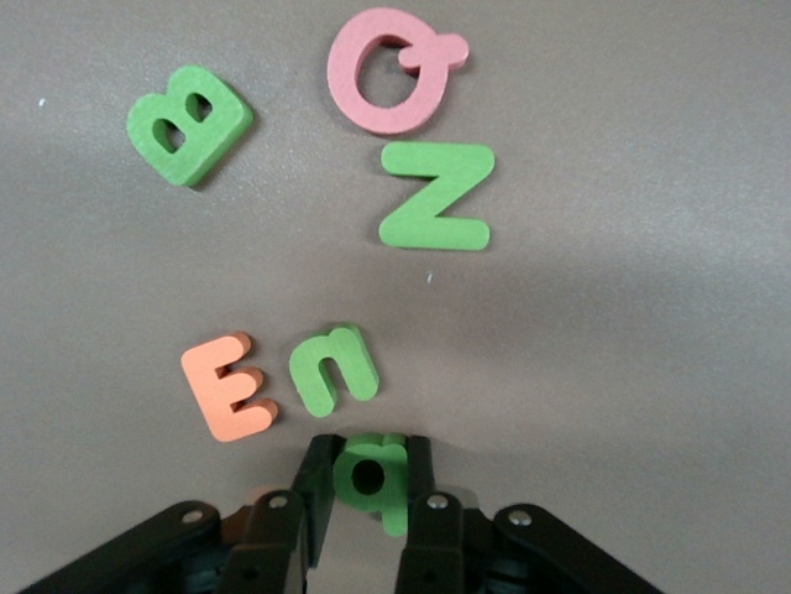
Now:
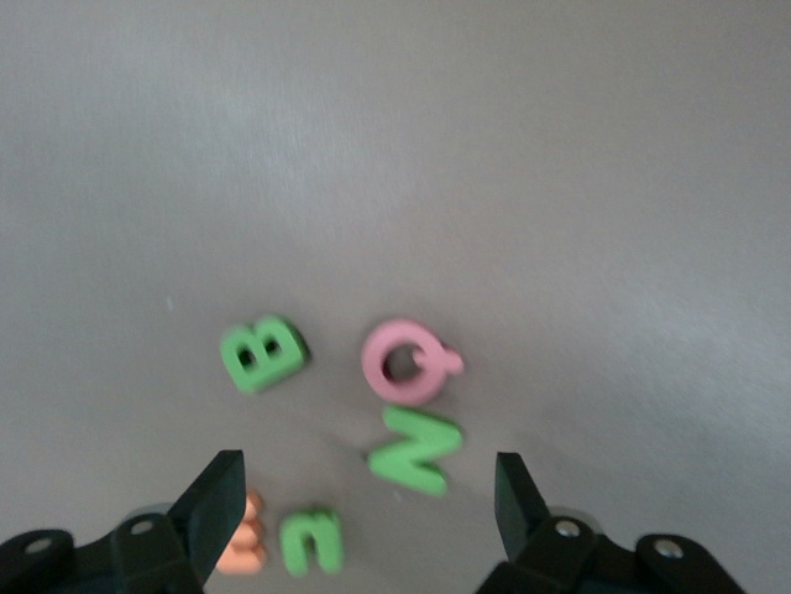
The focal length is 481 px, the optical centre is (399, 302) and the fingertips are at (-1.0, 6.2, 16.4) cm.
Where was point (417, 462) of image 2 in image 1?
[443, 210]
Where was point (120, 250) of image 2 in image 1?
out of view
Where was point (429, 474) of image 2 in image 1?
[463, 224]
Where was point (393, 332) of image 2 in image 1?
[363, 32]
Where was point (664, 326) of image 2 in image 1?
out of view
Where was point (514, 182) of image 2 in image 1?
out of view
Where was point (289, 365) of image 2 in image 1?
[232, 128]
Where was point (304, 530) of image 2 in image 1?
[319, 355]
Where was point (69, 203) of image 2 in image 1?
out of view
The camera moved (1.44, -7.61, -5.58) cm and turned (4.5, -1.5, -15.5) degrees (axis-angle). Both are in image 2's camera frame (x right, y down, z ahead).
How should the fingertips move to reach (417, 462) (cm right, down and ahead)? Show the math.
Same point in image 1: (443, 210)
Lens distortion: small
Without the rotation = (443, 210) rotated by (-4.5, 1.5, 15.5) degrees = (473, 265)
Shift in y = 265 - 462 = -197 px
Pixels from centre = 265 - 302 = -37 px
Depth = (focal length × move down - pixels from centre × move ahead) / shift = (481 × (-7.61) - (-37) × (-5.58)) / (-197) = (-3660.41 - 206.46) / (-197) = -3866.87 / (-197) = 19.6 cm
Right of the camera = (x - centre x) × depth / focal length = (417 - 399) × 19.6 / 481 = 0.7 cm
Down from the camera = (y - centre y) × depth / focal length = (462 - 302) × 19.6 / 481 = 6.5 cm
Offset = (right, down, depth) - fingertips = (0.7, 6.5, 19.6) - (-1.0, 6.2, 16.4) = (1.7, 0.3, 3.2) cm
If I closed now, would that point be between the fingertips? no
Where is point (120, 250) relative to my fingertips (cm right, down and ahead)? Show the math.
Same point in image 1: out of view, so can't triangulate
Depth ≈ 20.4 cm
Right of the camera ≈ -12.0 cm
Down from the camera ≈ -2.2 cm
Offset = (right, down, depth) - fingertips = (-12.0, -2.2, 20.4) - (-1.0, 6.2, 16.4) = (-11.0, -8.4, 4.0) cm
If I closed now, would that point be between the fingertips? no
